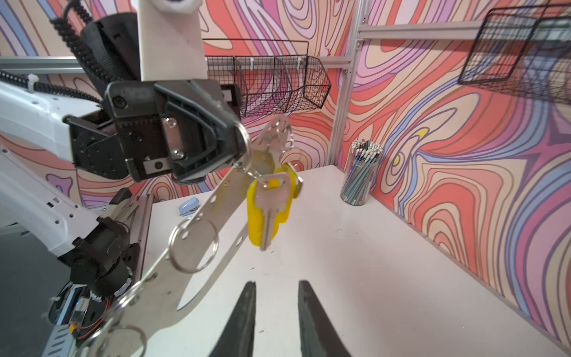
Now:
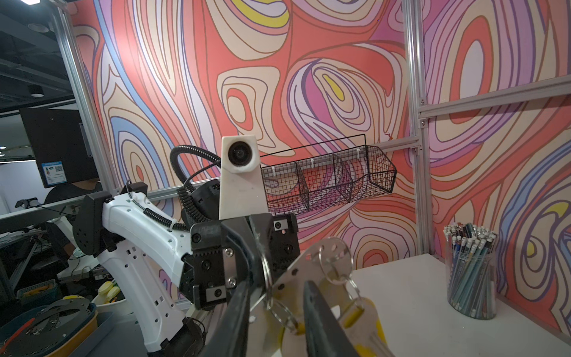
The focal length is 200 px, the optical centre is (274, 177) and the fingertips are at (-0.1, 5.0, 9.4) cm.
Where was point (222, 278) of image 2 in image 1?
[164, 150]
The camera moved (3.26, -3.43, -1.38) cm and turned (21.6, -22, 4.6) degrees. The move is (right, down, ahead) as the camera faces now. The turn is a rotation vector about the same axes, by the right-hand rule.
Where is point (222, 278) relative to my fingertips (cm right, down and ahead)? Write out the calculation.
In image 1: (164, 150)
Lens distortion: small, but non-square pixels can throw off triangulation
Depth: about 18.2 cm
Right of the camera: about -4.6 cm
Down from the camera: about 8.5 cm
Offset = (right, down, depth) - fingertips = (-4.6, 8.5, 18.2) - (-0.1, 5.0, 9.4) = (-4.5, 3.5, 8.8) cm
Between the fingers? no
